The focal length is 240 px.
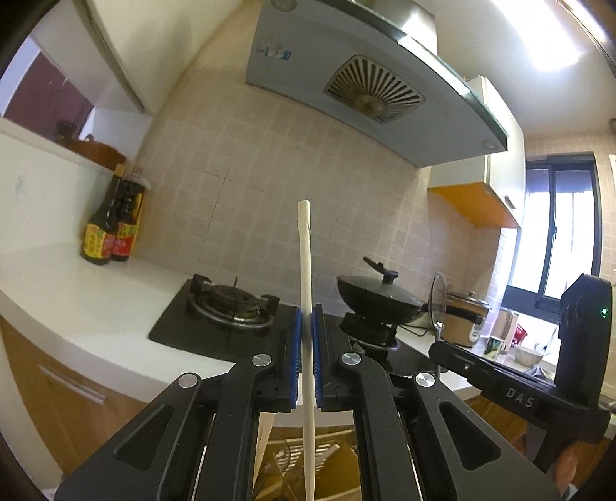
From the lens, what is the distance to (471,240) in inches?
48.38

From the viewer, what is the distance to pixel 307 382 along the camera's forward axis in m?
0.11

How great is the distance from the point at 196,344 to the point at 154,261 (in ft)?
1.77

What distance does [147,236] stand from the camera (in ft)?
2.30

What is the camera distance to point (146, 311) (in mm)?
372

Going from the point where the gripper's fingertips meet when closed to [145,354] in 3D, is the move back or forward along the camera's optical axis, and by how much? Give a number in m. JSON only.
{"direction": "forward", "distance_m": 0.122}

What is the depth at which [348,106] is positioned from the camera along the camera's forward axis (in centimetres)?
76.8

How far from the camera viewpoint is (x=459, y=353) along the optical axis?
14.7 cm

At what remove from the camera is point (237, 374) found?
0.232ft

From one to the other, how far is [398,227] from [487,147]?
1.796 ft

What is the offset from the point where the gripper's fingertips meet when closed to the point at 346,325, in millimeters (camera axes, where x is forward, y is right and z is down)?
(541, 116, 170)

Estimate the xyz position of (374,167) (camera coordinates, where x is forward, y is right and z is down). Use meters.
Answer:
(0.948, 0.292, -0.381)

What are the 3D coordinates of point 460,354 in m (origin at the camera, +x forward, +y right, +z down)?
(0.146, 0.120, 0.077)

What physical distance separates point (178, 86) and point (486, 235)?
69.71 inches

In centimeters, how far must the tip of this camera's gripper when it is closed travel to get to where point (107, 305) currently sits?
41.0

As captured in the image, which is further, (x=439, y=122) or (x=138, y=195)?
(x=439, y=122)

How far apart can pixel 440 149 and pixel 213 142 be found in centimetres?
88.9

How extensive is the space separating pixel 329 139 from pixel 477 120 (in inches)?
22.66

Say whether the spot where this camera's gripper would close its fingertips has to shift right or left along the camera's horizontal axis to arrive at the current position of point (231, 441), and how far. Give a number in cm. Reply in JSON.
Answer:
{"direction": "left", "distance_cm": 1.9}

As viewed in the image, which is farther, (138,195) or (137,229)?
(137,229)

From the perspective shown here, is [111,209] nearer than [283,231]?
Yes

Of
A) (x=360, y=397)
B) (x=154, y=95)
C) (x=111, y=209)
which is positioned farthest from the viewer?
(x=154, y=95)

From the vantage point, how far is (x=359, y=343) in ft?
1.99

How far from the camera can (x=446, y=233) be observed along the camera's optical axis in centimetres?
113.5

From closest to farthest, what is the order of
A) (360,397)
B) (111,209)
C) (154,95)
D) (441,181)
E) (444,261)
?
(360,397) < (111,209) < (154,95) < (441,181) < (444,261)

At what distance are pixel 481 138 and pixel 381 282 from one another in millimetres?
639

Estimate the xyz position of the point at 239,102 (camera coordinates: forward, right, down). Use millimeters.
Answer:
(738, -259, -580)
